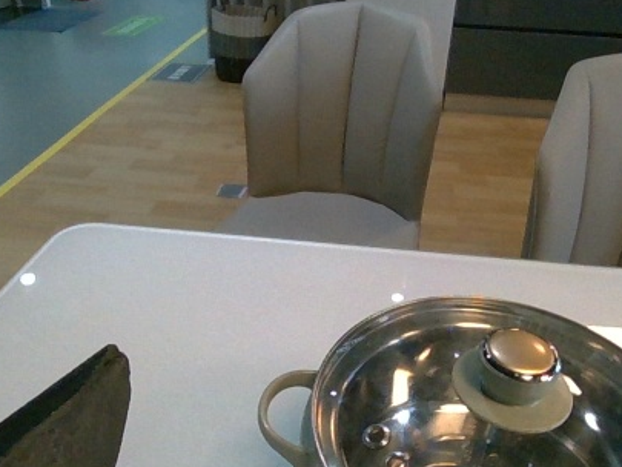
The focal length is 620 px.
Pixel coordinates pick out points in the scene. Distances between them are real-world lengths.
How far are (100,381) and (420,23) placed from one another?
4.686 feet

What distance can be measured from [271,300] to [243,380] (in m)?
0.137

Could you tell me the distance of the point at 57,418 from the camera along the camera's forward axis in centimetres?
8.0

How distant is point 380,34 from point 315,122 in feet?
0.878

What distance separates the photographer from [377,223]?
1494 mm

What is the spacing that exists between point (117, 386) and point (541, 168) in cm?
112.1

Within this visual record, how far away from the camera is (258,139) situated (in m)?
1.540

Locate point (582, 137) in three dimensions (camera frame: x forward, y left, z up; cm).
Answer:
(110.3, -49.4, 17.4)

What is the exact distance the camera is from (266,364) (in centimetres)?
62.7

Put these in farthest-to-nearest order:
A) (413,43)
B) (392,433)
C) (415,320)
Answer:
(413,43) → (415,320) → (392,433)

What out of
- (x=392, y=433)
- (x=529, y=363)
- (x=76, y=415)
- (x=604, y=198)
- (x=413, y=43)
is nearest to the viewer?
(x=76, y=415)

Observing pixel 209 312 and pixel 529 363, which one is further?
pixel 209 312

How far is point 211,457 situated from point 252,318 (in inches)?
7.91

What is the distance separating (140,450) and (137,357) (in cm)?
13.0

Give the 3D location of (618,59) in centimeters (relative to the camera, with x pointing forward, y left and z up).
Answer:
(109.8, -55.6, 31.5)

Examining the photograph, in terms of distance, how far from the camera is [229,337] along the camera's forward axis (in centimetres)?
66.4

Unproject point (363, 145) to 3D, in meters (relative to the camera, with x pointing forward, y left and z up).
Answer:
(1.556, -0.133, 0.223)

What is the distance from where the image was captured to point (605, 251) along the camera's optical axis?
1.197m

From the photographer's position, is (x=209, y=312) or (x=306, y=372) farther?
(x=209, y=312)

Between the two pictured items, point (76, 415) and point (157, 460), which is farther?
point (157, 460)

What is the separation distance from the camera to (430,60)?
4.542 feet

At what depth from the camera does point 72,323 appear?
26.84 inches

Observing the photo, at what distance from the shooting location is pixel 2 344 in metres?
0.646
